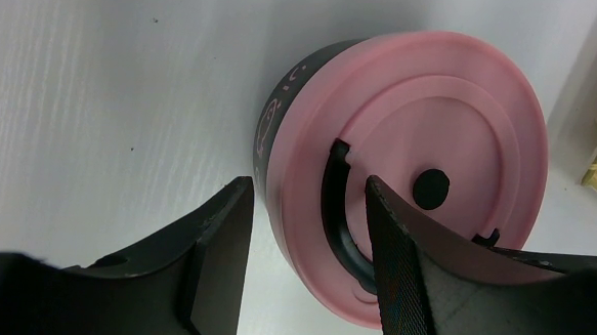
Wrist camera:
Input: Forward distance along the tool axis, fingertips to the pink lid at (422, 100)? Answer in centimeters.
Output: 2.4 centimeters
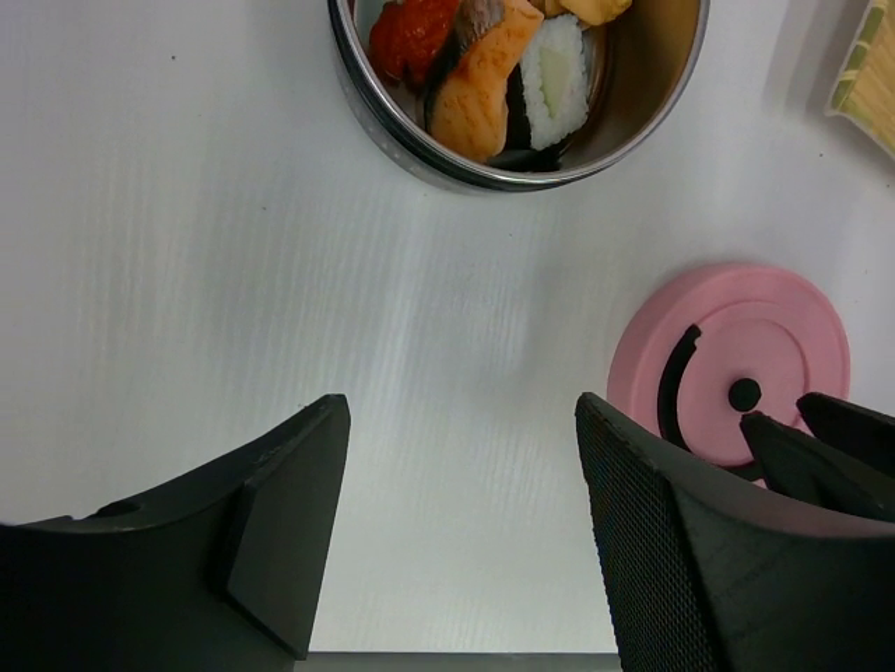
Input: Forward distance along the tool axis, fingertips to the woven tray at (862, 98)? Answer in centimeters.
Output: 14.9 centimeters
